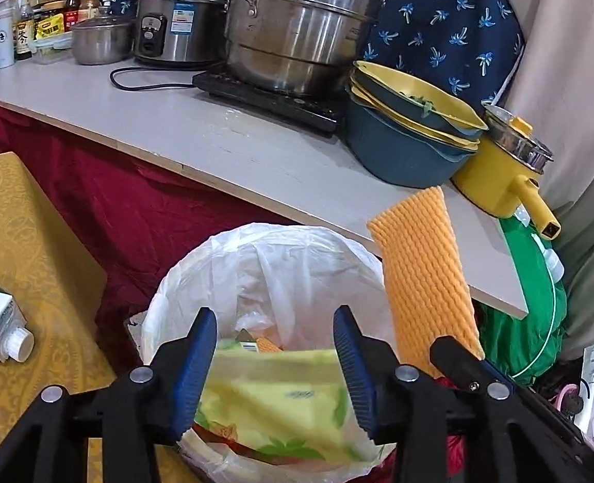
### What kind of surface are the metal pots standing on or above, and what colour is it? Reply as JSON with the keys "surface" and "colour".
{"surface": "countertop", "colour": "light grey"}

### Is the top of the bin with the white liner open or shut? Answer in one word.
Open

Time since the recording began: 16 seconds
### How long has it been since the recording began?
16 seconds

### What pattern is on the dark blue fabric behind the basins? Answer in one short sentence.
It has a pattern of small light-coloured palm trees.

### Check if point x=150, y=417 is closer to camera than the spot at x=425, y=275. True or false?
true

